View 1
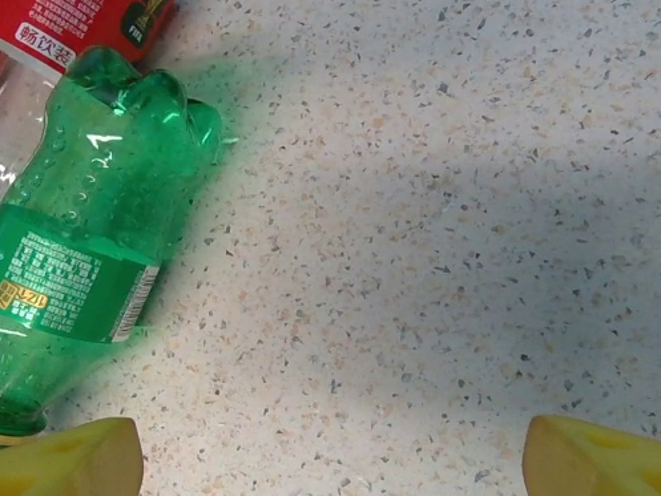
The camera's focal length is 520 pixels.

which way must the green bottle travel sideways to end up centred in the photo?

Right

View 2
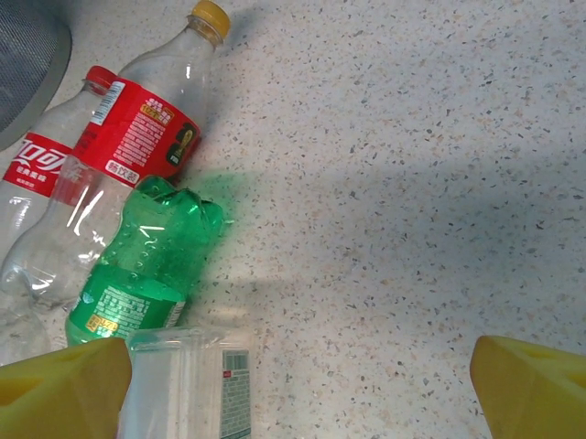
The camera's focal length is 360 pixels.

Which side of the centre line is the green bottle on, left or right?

Left

